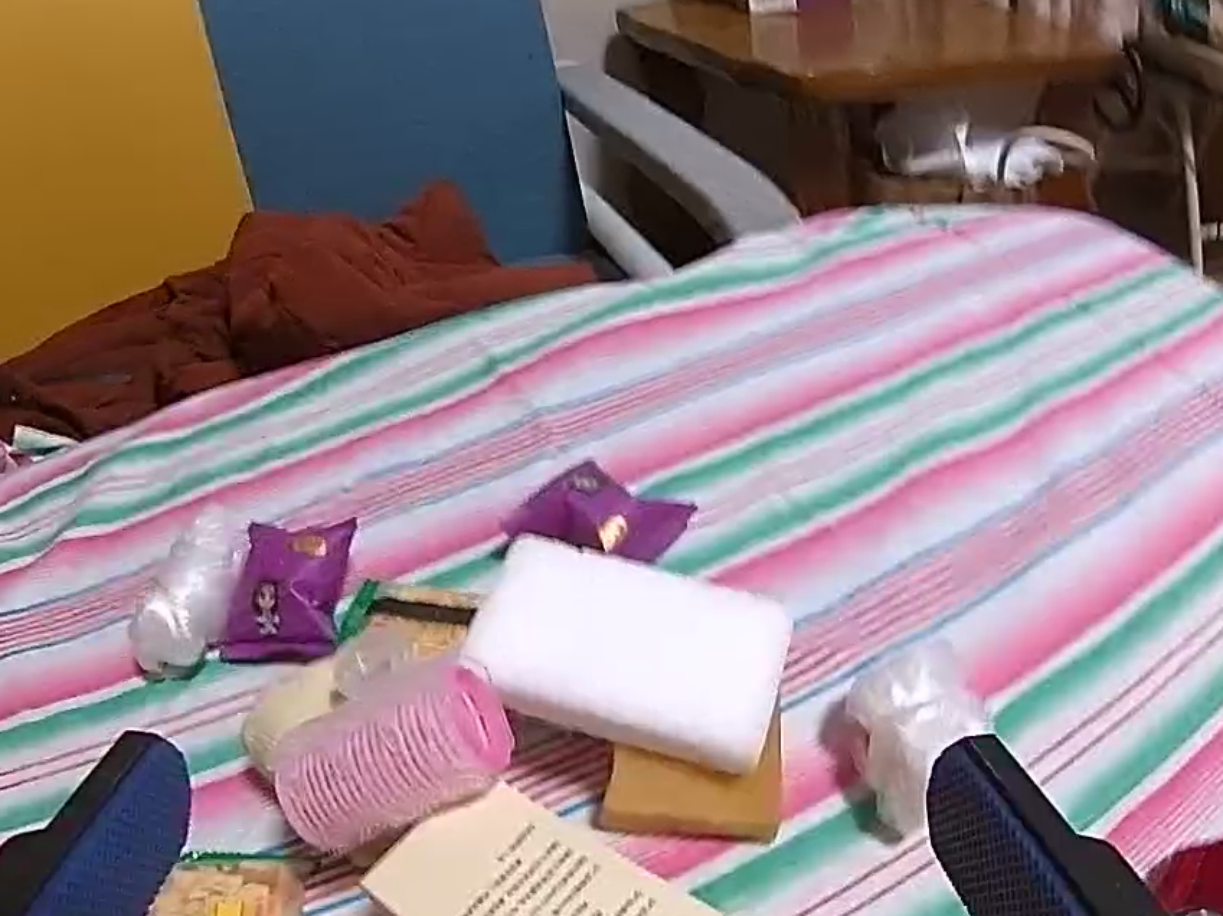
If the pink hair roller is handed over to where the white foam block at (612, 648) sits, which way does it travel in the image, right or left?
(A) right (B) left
A

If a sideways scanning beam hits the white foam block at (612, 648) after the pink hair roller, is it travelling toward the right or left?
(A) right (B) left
A

